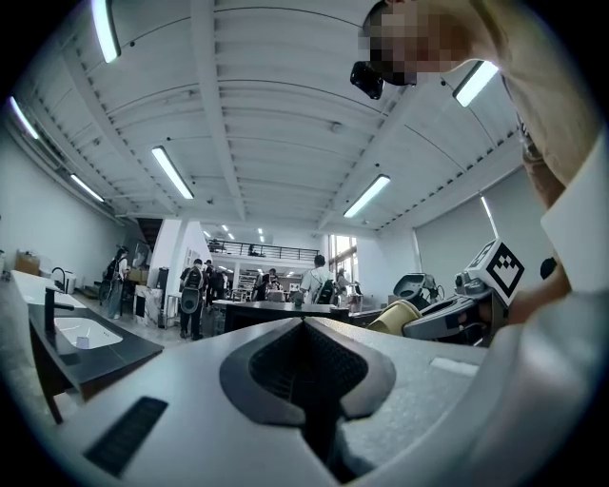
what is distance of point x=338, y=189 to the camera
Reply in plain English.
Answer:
Estimated at 257 cm.
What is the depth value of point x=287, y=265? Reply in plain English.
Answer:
Its depth is about 449 cm.
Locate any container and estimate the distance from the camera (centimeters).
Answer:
x=395, y=317, 18 cm
